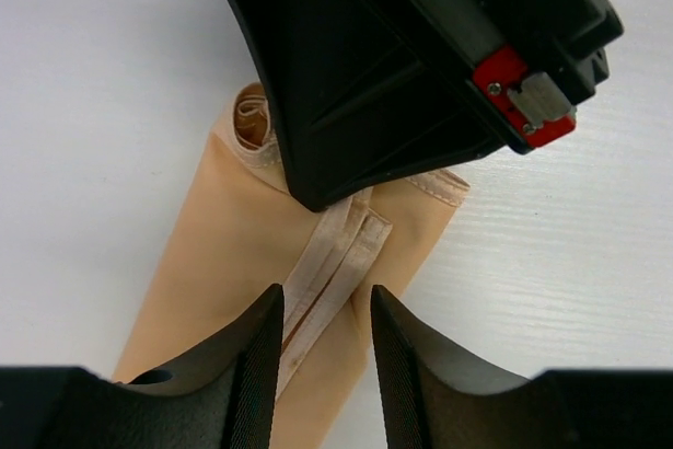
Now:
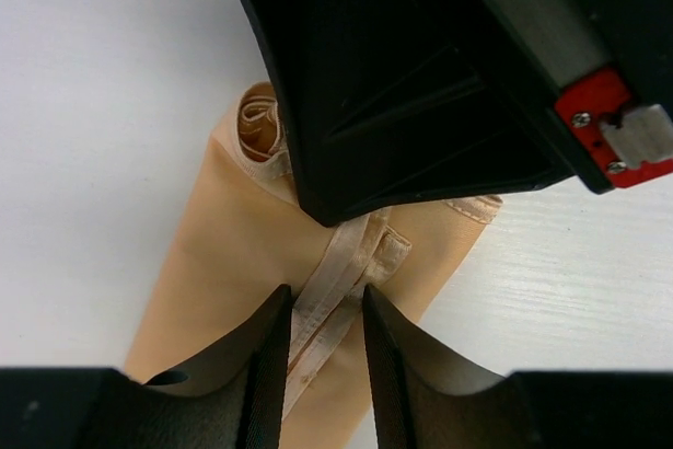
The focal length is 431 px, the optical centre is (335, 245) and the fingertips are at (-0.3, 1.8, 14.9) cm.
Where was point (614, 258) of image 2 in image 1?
[579, 241]
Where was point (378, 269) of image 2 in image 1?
[361, 251]
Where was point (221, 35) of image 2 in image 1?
[218, 42]
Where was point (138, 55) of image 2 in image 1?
[144, 61]
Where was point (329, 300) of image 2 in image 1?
[315, 284]
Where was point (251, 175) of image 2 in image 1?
[245, 163]
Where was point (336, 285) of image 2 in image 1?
[321, 268]
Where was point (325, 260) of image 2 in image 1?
[311, 243]
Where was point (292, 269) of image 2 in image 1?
[282, 255]
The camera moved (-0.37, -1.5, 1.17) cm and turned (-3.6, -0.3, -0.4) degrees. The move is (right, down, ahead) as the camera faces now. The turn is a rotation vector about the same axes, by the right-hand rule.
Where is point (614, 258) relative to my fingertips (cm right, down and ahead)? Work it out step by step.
In image 1: (579, 241)
Lens distortion: small
Without the rotation = (579, 241) rotated by (3.6, 0.3, 0.4) degrees = (583, 216)
Shift in y = 216 - 258 = -42 px
Pixels from centre = 216 - 245 = -29 px
Depth = (focal length * move down - pixels from centre * move ahead) / shift = (431 * (-1.5) - (-29) * 1.17) / (-42) = (-646.5 - (-33.93)) / (-42) = -612.57 / (-42) = 14.6 cm
Right of the camera ≈ 9.6 cm
Down from the camera ≈ 0.5 cm
From the fingertips = (right, down, depth) - fingertips = (9.6, 0.5, 14.6) - (-0.3, 1.8, 14.9) = (9.9, -1.3, -0.3) cm
Would the fingertips close on that exact spot? no
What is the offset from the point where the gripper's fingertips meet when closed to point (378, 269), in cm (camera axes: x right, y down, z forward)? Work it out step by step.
In image 1: (361, 251)
Lens distortion: small
Without the rotation = (361, 251) rotated by (3.6, 0.3, 0.4) degrees = (363, 224)
Shift in y = 224 - 269 = -45 px
Pixels from centre = 224 - 245 = -21 px
Depth = (focal length * move down - pixels from centre * move ahead) / shift = (431 * (-1.5) - (-21) * 1.17) / (-45) = (-646.5 - (-24.57)) / (-45) = -621.93 / (-45) = 13.8 cm
Right of the camera = (x - centre x) * depth / focal length = (378 - 335) * 13.8 / 431 = 1.4 cm
Down from the camera = (y - centre y) * depth / focal length = (269 - 245) * 13.8 / 431 = 0.8 cm
From the fingertips = (right, down, depth) - fingertips = (1.4, 0.8, 13.8) - (-0.3, 1.8, 14.9) = (1.7, -1.0, -1.1) cm
Would the fingertips close on that exact spot? maybe
